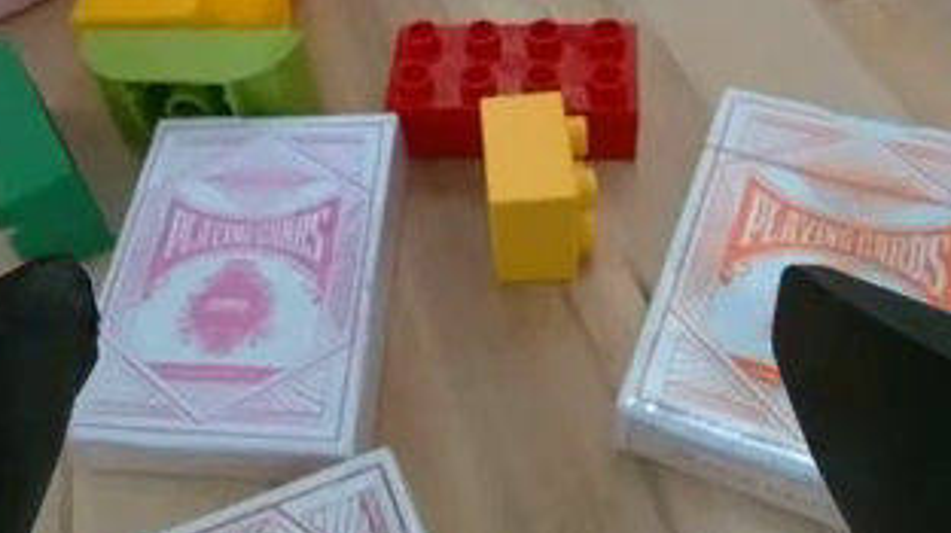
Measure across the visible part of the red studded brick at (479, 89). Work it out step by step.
True span ≈ 6.4 cm
Edges: (385, 89), (638, 89)
Apparent span = 638 - 385 = 253 px
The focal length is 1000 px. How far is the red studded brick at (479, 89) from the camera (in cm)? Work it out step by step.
Distance from the camera = focal length * true span / apparent span = 1000 * 6.4 / 253 = 25.3 cm
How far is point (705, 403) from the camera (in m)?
0.19
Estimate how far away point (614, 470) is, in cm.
20.3
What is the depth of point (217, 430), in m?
0.20
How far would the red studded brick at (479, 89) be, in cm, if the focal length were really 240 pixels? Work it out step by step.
Distance from the camera = focal length * true span / apparent span = 240 * 6.4 / 253 = 6.1 cm
